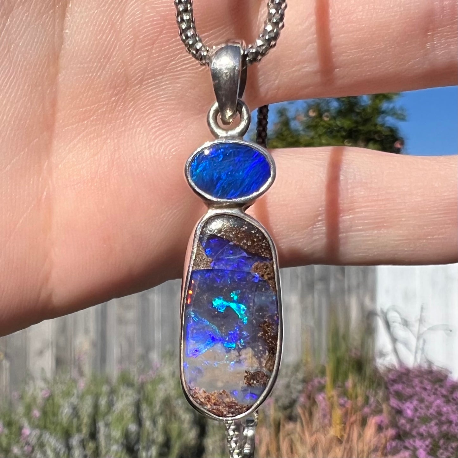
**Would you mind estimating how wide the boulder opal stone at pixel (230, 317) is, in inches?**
Best guess: 0.5 in.

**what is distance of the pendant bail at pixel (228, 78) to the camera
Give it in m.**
The camera is 0.098 m from the pendant bail at pixel (228, 78).

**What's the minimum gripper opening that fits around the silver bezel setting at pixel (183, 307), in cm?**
Roughly 1.4 cm.

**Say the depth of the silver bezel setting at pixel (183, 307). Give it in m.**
Estimated at 0.096 m.

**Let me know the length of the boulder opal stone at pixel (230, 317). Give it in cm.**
around 2.7 cm

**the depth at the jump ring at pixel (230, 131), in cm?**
Around 10.0 cm.

